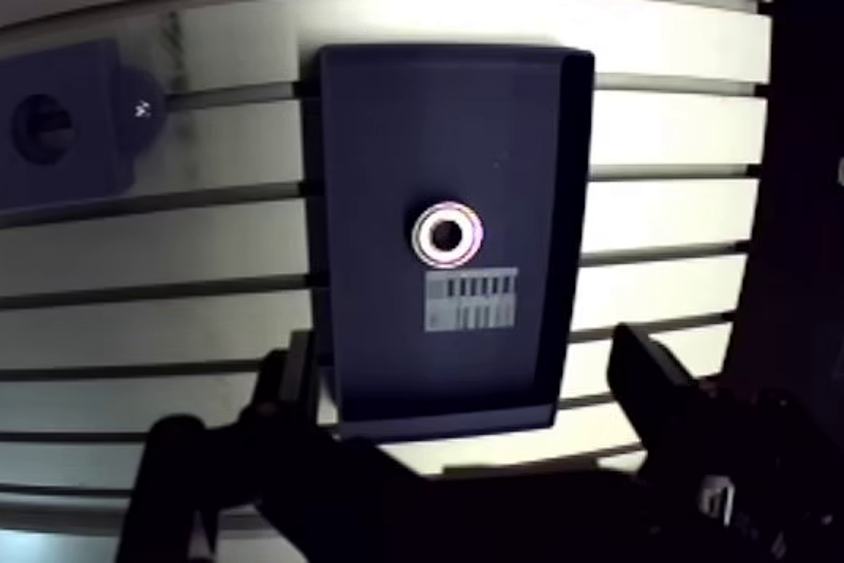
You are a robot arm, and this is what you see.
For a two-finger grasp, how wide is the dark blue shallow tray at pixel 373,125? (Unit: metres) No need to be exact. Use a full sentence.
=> The dark blue shallow tray at pixel 373,125 measures 0.14 metres across.
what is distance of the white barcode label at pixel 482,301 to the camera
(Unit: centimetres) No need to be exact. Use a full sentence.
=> The z-distance from the camera to the white barcode label at pixel 482,301 is 32 centimetres.
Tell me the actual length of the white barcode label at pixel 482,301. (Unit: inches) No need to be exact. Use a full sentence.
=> The overall length of the white barcode label at pixel 482,301 works out to 2 inches.
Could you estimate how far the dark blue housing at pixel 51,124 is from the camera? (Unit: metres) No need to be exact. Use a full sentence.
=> The dark blue housing at pixel 51,124 lies at roughly 0.27 metres from the camera.
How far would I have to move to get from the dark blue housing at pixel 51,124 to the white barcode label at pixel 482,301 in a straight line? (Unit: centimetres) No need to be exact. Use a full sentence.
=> The vector from the dark blue housing at pixel 51,124 to the white barcode label at pixel 482,301 has a length of 25 centimetres.
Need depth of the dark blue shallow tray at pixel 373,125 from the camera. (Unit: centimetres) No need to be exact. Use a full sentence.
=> The camera sees the dark blue shallow tray at pixel 373,125 at a depth of 28 centimetres.
